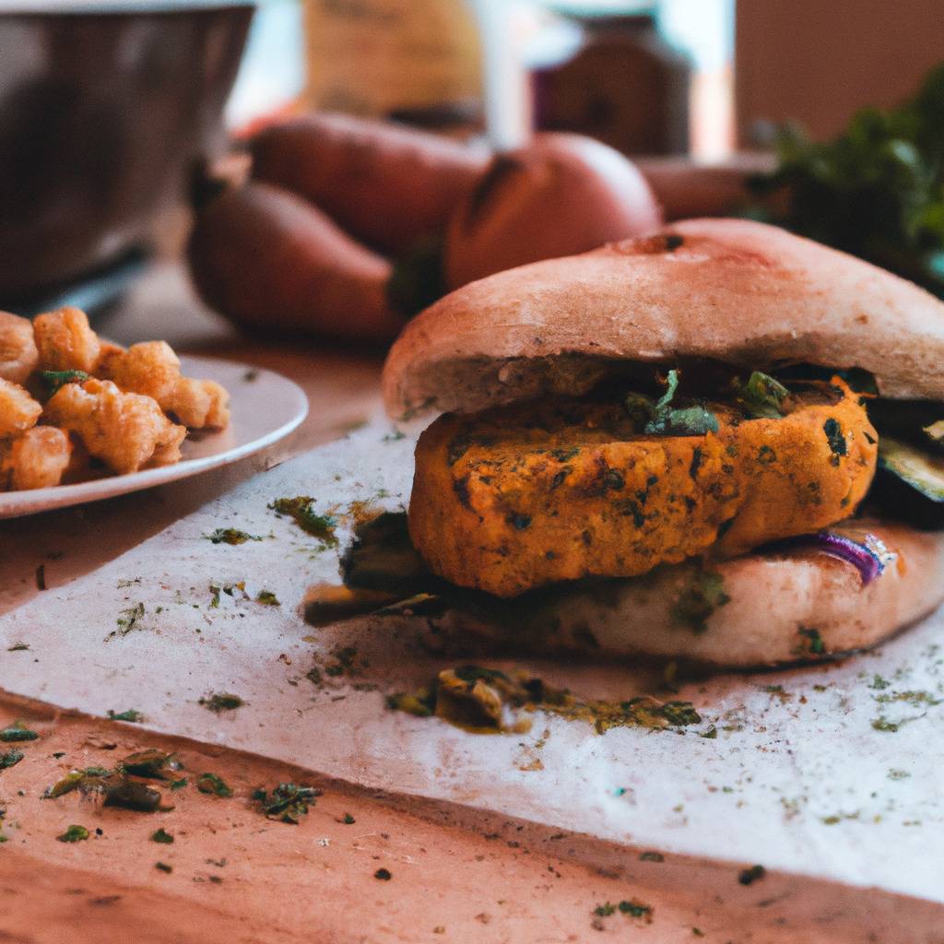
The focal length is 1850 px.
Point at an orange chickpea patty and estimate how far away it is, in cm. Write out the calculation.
Pixel: (629, 489)
Opposite edges: (409, 512), (874, 459)
Span in the image = √((874 − 409)² + (512 − 459)²) = 468 px
Actual span ≈ 9.4 cm
Distance from the camera = focal length × actual span ÷ span in the image = 1850 × 9.4 ÷ 468 = 37.2 cm
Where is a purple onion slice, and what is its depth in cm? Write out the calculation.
Pixel: (846, 549)
Opposite edges: (768, 545), (895, 559)
Span in the image = √((895 − 768)² + (559 − 545)²) = 128 px
Actual span ≈ 2.7 cm
Distance from the camera = focal length × actual span ÷ span in the image = 1850 × 2.7 ÷ 128 = 39.0 cm
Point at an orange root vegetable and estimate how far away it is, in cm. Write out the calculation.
Pixel: (369, 174)
Opposite edges: (250, 148), (466, 195)
Span in the image = √((466 − 250)² + (195 − 148)²) = 221 px
Actual span ≈ 8.3 cm
Distance from the camera = focal length × actual span ÷ span in the image = 1850 × 8.3 ÷ 221 = 69.5 cm
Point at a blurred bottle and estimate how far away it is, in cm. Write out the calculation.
Pixel: (618, 88)
Opposite edges: (535, 69), (687, 103)
Span in the image = √((687 − 535)² + (103 − 69)²) = 156 px
Actual span ≈ 8.3 cm
Distance from the camera = focal length × actual span ÷ span in the image = 1850 × 8.3 ÷ 156 = 98.4 cm
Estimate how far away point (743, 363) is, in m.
0.397
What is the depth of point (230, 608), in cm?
38.9
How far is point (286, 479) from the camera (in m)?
0.420
